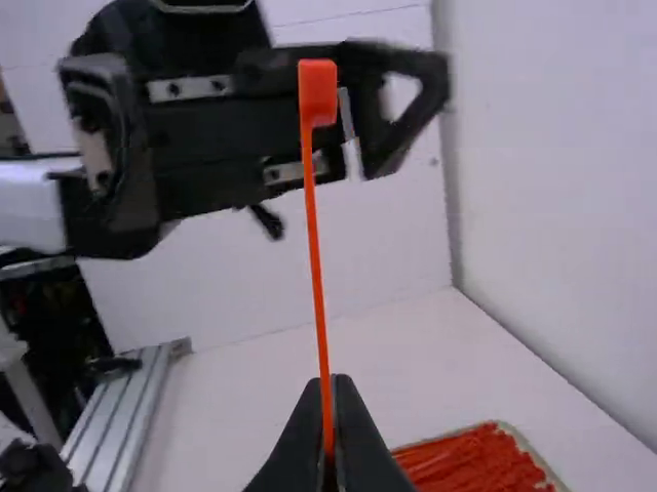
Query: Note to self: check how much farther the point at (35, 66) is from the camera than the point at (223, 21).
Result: 0.480 m.
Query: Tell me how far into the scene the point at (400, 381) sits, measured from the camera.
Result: 0.681 m.
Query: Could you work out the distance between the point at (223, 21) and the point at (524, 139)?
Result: 0.578 m.
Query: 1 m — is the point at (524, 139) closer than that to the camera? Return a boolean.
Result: True
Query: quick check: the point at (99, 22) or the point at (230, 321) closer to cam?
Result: The point at (99, 22).
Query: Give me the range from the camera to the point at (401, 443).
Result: 0.559 m.
